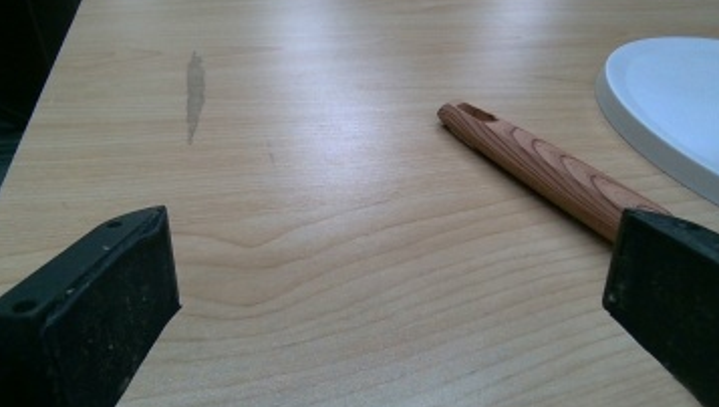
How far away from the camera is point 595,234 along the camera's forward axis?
0.584 ft

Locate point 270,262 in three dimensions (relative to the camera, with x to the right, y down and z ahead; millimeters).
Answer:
(-31, 21, 152)

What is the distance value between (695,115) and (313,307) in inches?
9.11

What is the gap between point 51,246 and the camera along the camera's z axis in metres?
0.147

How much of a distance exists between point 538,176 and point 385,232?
7.2cm

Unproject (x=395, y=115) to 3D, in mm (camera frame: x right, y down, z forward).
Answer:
(19, -45, 230)

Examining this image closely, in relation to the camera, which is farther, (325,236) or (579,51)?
(579,51)

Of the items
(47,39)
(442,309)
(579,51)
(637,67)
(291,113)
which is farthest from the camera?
(47,39)

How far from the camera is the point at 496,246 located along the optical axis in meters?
0.168

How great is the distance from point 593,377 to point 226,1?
1.065 ft

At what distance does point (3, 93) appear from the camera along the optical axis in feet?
3.385

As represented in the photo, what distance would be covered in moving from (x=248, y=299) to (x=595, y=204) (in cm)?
13.4

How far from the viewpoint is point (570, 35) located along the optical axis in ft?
1.106

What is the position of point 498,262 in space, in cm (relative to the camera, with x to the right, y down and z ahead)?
(5.1, 2.2, 16.2)

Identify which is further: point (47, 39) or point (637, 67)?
point (47, 39)

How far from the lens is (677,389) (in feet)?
0.431

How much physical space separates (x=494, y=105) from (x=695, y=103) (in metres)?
0.111

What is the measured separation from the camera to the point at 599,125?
24.3 cm

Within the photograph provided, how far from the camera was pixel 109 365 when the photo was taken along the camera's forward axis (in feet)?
0.217

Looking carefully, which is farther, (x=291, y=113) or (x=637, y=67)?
(x=637, y=67)

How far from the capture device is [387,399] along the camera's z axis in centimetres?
12.1

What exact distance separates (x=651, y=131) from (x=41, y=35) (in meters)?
1.263

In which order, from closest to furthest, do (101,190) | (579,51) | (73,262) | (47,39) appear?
1. (73,262)
2. (101,190)
3. (579,51)
4. (47,39)
